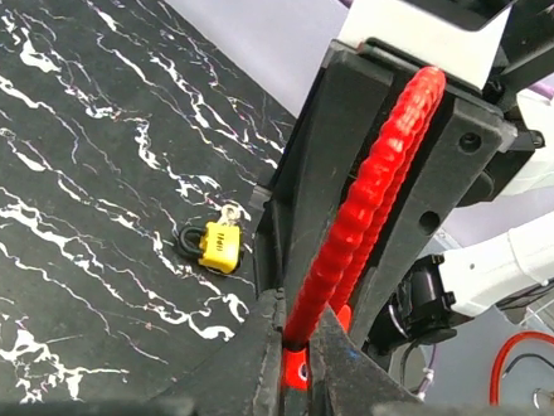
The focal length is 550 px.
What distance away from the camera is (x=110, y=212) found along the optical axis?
54.7 cm

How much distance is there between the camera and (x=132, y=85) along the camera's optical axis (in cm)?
65.0

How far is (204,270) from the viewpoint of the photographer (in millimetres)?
579

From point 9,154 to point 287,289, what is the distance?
1.353 ft

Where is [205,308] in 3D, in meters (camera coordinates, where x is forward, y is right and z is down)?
(0.557, -0.072, 0.103)

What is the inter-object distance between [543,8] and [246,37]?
602mm

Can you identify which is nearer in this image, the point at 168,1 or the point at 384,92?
the point at 384,92

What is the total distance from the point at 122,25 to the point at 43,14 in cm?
9.6

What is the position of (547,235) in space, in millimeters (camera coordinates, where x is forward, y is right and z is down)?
(502, 256, 25)

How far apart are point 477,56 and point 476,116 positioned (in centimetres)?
2.8

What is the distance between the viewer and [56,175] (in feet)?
1.745

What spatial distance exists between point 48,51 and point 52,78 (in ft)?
0.123

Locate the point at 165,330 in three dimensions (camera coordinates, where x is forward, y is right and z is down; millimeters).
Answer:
(517, -105, 117)

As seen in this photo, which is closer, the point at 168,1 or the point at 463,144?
the point at 463,144

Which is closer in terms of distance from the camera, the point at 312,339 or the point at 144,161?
the point at 312,339

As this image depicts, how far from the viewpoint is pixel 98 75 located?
628 millimetres

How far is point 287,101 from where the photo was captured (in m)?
0.820

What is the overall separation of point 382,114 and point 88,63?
0.509 metres

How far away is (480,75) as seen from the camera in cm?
20.7

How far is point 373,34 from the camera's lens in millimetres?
206

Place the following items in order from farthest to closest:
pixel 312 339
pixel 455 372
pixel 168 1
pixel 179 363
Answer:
pixel 168 1, pixel 455 372, pixel 179 363, pixel 312 339

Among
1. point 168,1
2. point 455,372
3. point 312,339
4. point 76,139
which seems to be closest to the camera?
point 312,339

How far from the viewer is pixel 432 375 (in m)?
0.708
